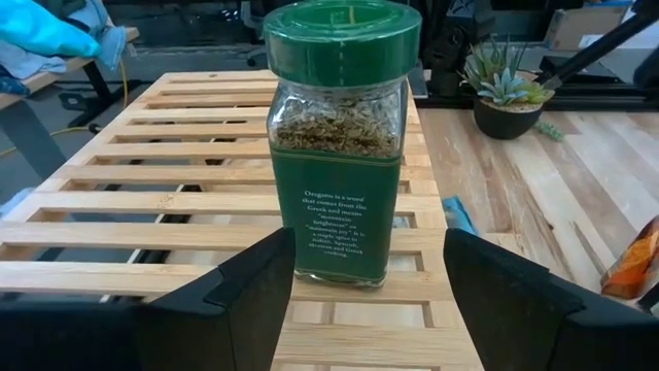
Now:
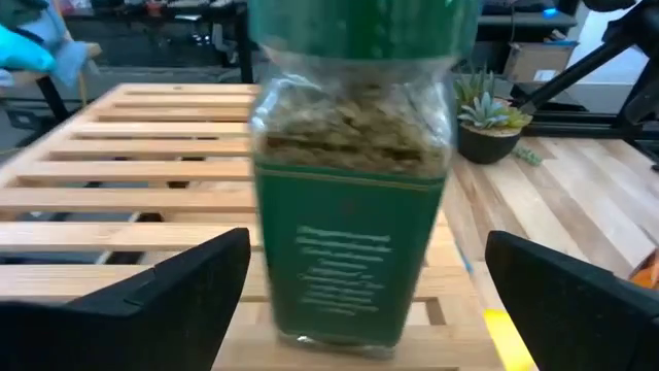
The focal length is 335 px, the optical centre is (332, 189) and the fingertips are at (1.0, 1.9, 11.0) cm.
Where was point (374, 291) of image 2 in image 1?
[358, 238]
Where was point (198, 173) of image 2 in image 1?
[230, 152]
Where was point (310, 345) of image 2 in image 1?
[318, 281]
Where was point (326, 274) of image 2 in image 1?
[324, 225]
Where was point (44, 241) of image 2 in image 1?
[118, 207]
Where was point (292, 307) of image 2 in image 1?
[302, 251]
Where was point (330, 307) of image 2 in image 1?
[328, 251]
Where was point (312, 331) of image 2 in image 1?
[317, 269]
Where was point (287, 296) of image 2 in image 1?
[301, 243]
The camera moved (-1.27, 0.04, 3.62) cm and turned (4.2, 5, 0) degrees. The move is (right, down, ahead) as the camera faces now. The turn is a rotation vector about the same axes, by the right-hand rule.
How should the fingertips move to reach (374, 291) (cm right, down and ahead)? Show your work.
Same point in image 1: (358, 238)
Lens distortion: small
Without the rotation = (358, 238) rotated by (-4.2, -5, 0) degrees = (329, 263)
Parallax in x = 329 - 374 = -45 px
Pixels from centre = 329 - 332 = -3 px
Depth = (focal length * move right - pixels from centre * move ahead) / parallax = (335 * (-1.27) - (-3) * 3.62) / (-45) = (-425.45 - (-10.86)) / (-45) = -414.59 / (-45) = 9.2 cm
Right of the camera = (x - centre x) * depth / focal length = (374 - 332) * 9.2 / 335 = 1.2 cm
Down from the camera = (y - centre y) * depth / focal length = (291 - 189) * 9.2 / 335 = 2.8 cm
Offset = (right, down, depth) - fingertips = (1.2, 2.8, 9.2) - (1.0, 1.9, 11.0) = (0.2, 0.9, -1.8) cm
Between the fingers? yes
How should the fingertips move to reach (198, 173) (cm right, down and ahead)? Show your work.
Same point in image 1: (230, 152)
Lens distortion: small
Without the rotation = (230, 152) rotated by (-4.2, -5, 0) degrees = (198, 176)
Parallax in y = 176 - 173 = 3 px, too small to triangulate
Estimated depth ~ 20.3 cm
Right of the camera = (x - centre x) * depth / focal length = (198 - 332) * 20.3 / 335 = -8.1 cm
Down from the camera = (y - centre y) * depth / focal length = (173 - 189) * 20.3 / 335 = -1.0 cm
Offset = (right, down, depth) - fingertips = (-8.1, -1.0, 20.3) - (1.0, 1.9, 11.0) = (-9.1, -2.9, 9.3) cm
Between the fingers? no
